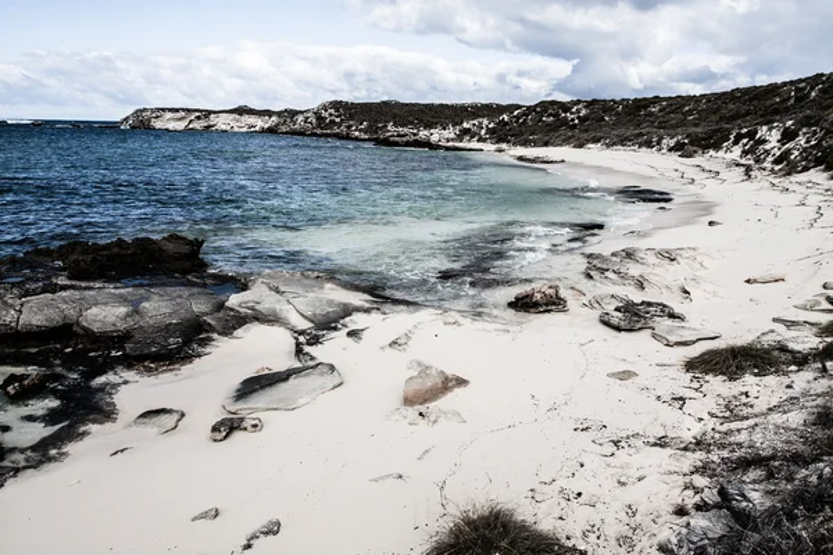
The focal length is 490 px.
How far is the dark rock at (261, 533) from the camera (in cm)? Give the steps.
Edge pixels: (241, 545), (281, 524)
Actual span ~ 40.5 cm
Apparent span = sqrt((281 - 241)**2 + (545 - 524)**2) = 45 px
Depth = focal length * actual span / apparent span = 490 * 40.5 / 45 = 441.0 cm
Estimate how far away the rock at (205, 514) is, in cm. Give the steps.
Edge pixels: (191, 521), (218, 508)
Actual span ~ 28.6 cm
Apparent span = sqrt((218 - 191)**2 + (521 - 508)**2) = 30 px
Depth = focal length * actual span / apparent span = 490 * 28.6 / 30 = 467.1 cm
